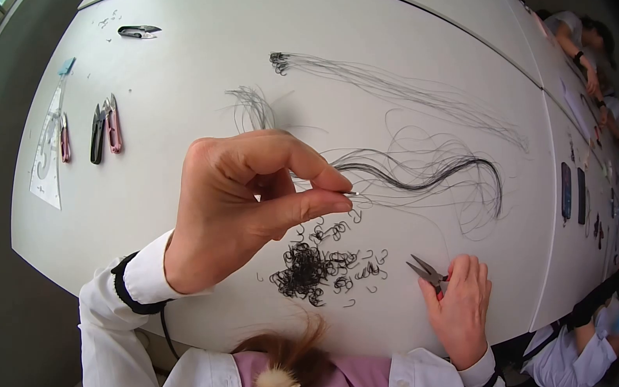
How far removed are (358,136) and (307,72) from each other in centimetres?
10.2

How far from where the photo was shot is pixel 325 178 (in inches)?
4.78

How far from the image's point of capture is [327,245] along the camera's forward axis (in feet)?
0.87

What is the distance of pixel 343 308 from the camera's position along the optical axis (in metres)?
0.27

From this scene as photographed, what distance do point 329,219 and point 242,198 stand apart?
0.16 meters

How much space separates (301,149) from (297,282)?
186 mm

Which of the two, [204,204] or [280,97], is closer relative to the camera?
[204,204]

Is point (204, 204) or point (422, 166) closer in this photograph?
point (204, 204)

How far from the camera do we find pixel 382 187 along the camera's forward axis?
0.914 ft

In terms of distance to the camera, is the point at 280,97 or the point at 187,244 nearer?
the point at 187,244

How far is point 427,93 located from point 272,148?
29.7cm

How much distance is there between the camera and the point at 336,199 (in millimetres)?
128

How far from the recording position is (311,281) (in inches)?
10.22

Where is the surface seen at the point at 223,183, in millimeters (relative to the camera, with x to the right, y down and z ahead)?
(-39, -5, 105)

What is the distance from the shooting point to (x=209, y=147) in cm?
10.2

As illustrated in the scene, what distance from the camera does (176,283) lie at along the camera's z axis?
0.391 feet

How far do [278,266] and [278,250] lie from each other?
19 mm

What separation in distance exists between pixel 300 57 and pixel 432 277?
1.071ft

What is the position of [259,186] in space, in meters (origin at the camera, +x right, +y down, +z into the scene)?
(-0.031, -0.004, 0.146)

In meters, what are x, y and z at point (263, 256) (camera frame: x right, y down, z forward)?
(-0.050, 0.069, 0.256)

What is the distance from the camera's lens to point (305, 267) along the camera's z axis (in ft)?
0.85
